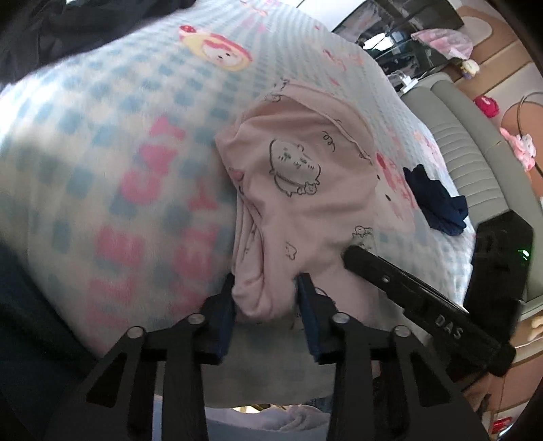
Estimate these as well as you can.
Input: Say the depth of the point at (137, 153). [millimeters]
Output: Looking through the camera, the point at (137, 153) is about 101mm away.
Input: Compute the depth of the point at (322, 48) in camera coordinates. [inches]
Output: The depth of the point at (322, 48) is 20.8in.
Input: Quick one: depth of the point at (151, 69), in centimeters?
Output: The distance between the lens and the point at (151, 69) is 12.6cm.
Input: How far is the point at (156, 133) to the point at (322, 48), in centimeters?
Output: The vector from the point at (156, 133) to the point at (322, 48) has a length of 75.2cm.
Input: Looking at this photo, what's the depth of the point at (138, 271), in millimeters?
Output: The point at (138, 271) appears at a camera distance of 83mm.
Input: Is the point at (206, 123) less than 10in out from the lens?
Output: yes
